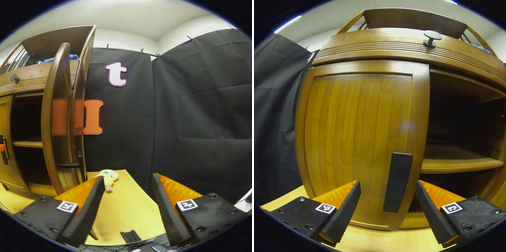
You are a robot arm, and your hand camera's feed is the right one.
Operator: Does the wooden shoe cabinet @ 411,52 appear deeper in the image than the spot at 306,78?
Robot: no
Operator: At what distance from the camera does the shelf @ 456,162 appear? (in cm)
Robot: 19.2 cm
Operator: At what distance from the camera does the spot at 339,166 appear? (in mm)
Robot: 201 mm
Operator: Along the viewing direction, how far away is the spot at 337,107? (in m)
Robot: 0.200 m
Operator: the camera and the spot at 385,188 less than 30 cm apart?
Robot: yes
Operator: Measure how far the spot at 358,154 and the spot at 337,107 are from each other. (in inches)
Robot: 4.2 in
